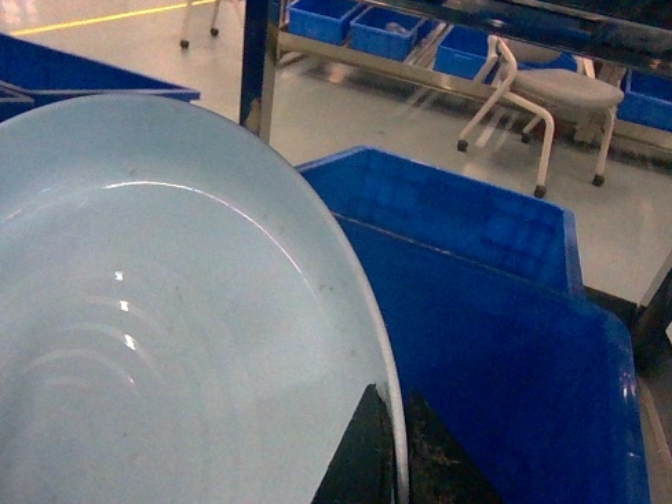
**Question:** When you look at this photo, can you tell me which of the two, point (x=98, y=424) or the blue tray @ (x=496, y=378), is positioned farther away from the camera that took it? Format: JSON
**Answer:** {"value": "blue tray @ (x=496, y=378)"}

**Question:** Next, the distance between point (x=241, y=305) and the blue tray @ (x=496, y=378). Answer in centimetres. Format: JSON
**Answer:** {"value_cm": 34.7}

**Question:** How far back from the lens is point (x=625, y=408), in centimetres? Format: JSON
**Answer:** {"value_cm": 28.8}

**Question:** Which would the camera see as farther away: point (x=460, y=211) or point (x=654, y=372)? Format: JSON
**Answer:** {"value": "point (x=460, y=211)"}

**Question:** What's the depth to point (x=46, y=225), in centimetres? Format: JSON
**Answer:** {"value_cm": 14.7}

**Question:** If I drew a straight line from point (x=625, y=408) to point (x=98, y=424), how long would it be, in centimetres? Format: JSON
**Answer:** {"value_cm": 26.8}

**Question:** Using depth, how far is point (x=46, y=225) from point (x=302, y=318), in centimetres? Format: JSON
**Answer:** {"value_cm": 8.0}

**Question:** What depth would a depth sensor at the camera report for point (x=241, y=305), in centimetres? Format: JSON
**Answer:** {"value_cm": 12.3}

